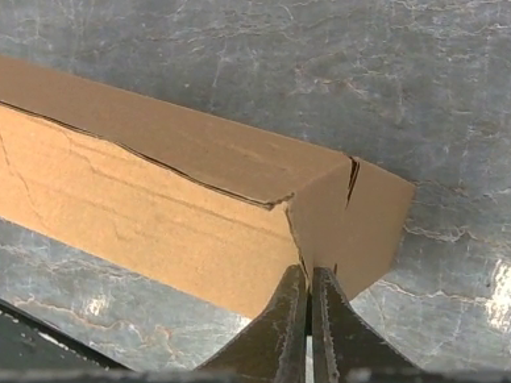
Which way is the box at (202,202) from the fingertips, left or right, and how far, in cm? left: 3.3
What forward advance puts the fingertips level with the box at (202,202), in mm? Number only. 22
